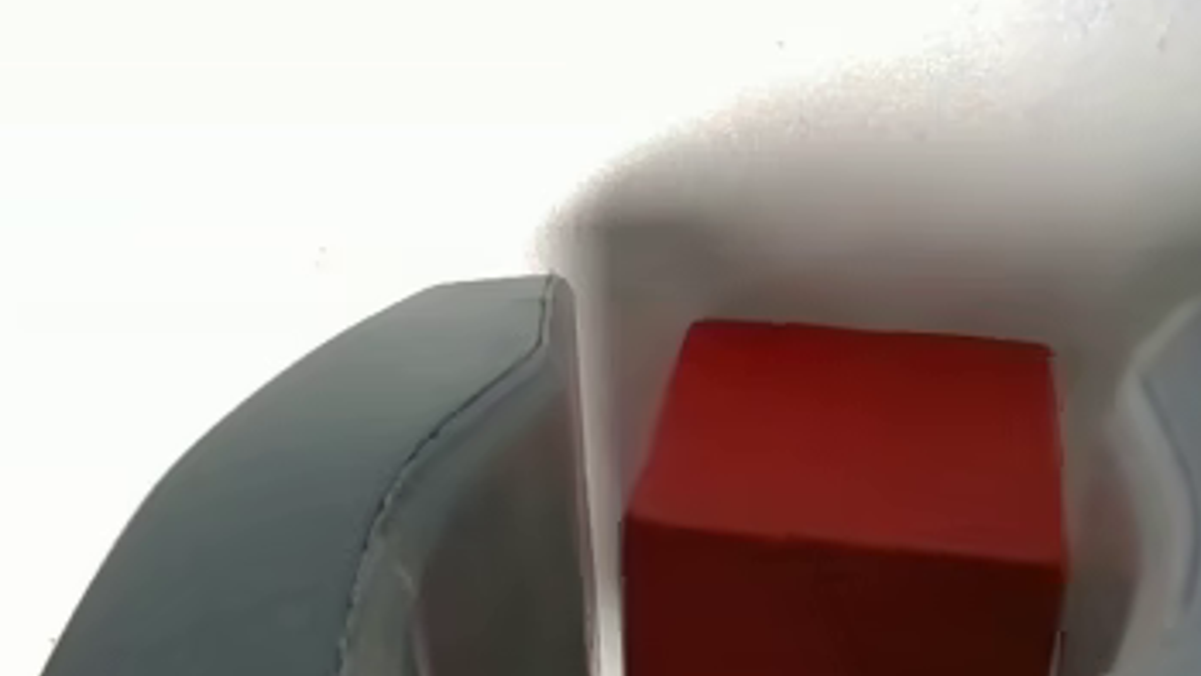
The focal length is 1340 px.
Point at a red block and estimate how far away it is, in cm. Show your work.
Location: (842, 622)
Edges: (622, 566), (1065, 566)
Apparent size = 1065 - 622 = 443 px
Real size ≈ 3.9 cm
Depth = focal length * real size / apparent size = 1340 * 3.9 / 443 = 11.8 cm
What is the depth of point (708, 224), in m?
0.151
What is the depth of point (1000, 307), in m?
0.147
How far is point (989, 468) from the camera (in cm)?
12.6
